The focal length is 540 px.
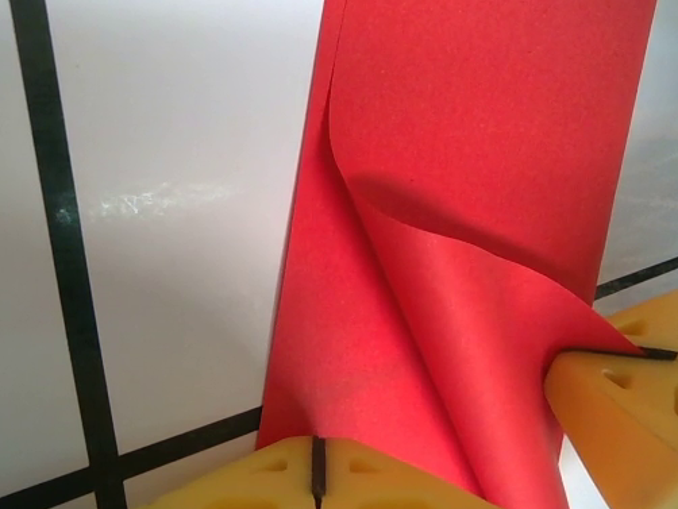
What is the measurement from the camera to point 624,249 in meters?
0.156

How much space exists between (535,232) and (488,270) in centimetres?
3.5

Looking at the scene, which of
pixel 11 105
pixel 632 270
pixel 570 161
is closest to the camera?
pixel 11 105

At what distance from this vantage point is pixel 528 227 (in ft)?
0.412

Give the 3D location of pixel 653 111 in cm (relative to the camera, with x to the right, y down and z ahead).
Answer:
(8.9, -4.1, 15.7)

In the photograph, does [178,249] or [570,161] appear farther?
[570,161]

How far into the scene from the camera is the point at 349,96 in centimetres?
9.2

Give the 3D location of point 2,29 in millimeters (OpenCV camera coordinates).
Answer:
(-39, -26, 61)

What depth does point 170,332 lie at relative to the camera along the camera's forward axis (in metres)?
0.076

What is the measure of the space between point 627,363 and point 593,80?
70 millimetres

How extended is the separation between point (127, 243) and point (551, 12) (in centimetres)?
10.7

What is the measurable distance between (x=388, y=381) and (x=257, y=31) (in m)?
0.066

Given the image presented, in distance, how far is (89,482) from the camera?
0.071 m

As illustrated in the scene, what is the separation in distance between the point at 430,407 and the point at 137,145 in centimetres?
7.6

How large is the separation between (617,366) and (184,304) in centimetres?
9.1

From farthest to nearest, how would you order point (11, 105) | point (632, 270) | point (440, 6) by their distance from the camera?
1. point (632, 270)
2. point (440, 6)
3. point (11, 105)

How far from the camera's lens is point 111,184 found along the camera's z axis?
0.229 ft

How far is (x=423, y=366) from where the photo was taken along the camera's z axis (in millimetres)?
107

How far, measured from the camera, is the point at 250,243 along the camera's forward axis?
83 millimetres

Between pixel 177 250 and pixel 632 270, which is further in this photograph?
pixel 632 270

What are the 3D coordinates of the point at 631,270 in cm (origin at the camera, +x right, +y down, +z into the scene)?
(8.5, 0.5, 16.0)

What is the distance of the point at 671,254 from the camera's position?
17.5 centimetres

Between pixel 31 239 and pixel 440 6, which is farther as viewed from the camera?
pixel 440 6
